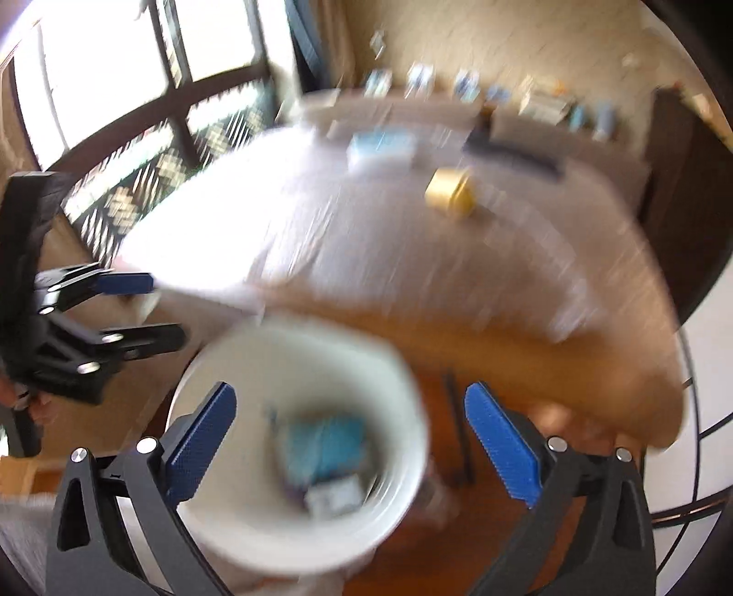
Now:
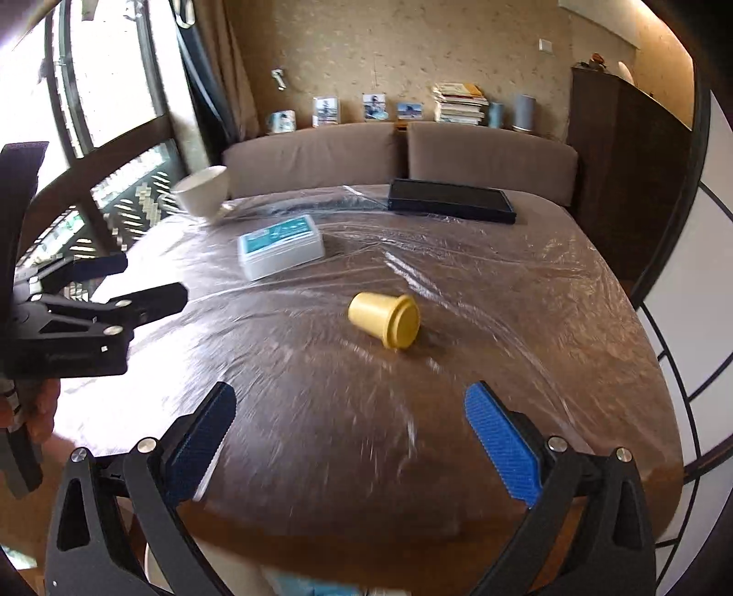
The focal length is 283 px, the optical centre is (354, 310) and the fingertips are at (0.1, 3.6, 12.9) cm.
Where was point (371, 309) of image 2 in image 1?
[442, 188]
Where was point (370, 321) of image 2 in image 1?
[438, 197]
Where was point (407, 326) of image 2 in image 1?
[464, 203]
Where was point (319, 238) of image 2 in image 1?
[409, 157]
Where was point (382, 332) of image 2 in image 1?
[446, 201]
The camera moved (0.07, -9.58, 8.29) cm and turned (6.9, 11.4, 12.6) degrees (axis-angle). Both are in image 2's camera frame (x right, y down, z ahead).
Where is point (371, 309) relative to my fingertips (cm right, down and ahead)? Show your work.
In image 1: (442, 188)
Lens distortion: too large to triangulate
Depth: about 18.6 cm
Right of the camera = (x - centre x) * depth / focal length = (371 - 354) * 18.6 / 283 = 1.1 cm
Down from the camera = (y - centre y) * depth / focal length = (309 - 310) * 18.6 / 283 = -0.1 cm
From the fingertips = (right, down, depth) - fingertips = (1.1, -0.1, 18.6) - (0.1, 3.6, 12.9) = (1.0, -3.7, 5.7) cm
Between the fingers? no
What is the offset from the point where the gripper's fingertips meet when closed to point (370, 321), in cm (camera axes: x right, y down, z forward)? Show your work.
In image 1: (438, 197)
Lens distortion: too large to triangulate
Depth: about 18.5 cm
Right of the camera = (x - centre x) * depth / focal length = (370 - 354) * 18.5 / 283 = 1.0 cm
Down from the camera = (y - centre y) * depth / focal length = (321 - 310) * 18.5 / 283 = 0.7 cm
From the fingertips = (right, down, depth) - fingertips = (1.0, 0.7, 18.5) - (0.1, 3.6, 12.9) = (0.9, -2.9, 5.6) cm
Between the fingers? no
